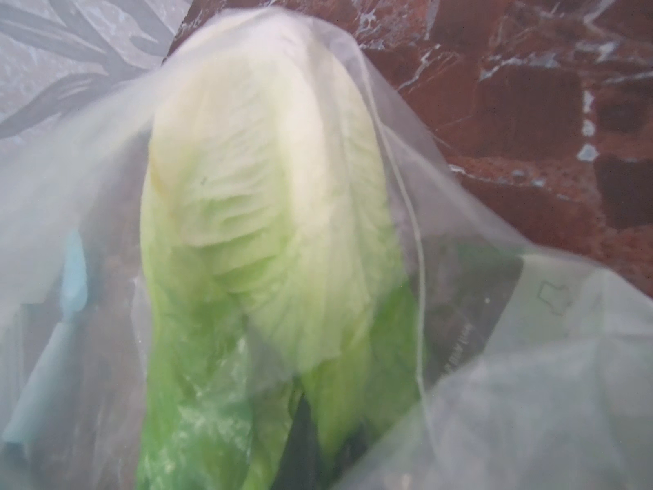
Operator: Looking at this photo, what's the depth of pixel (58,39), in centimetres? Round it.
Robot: Roughly 34 centimetres
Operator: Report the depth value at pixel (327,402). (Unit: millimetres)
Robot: Roughly 78 millimetres
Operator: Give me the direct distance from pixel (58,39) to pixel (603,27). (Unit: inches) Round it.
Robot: Roughly 21 inches
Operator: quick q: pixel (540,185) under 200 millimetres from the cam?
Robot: Yep
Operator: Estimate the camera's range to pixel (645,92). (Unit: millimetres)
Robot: Roughly 98 millimetres
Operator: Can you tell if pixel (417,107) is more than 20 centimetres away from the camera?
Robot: Nope
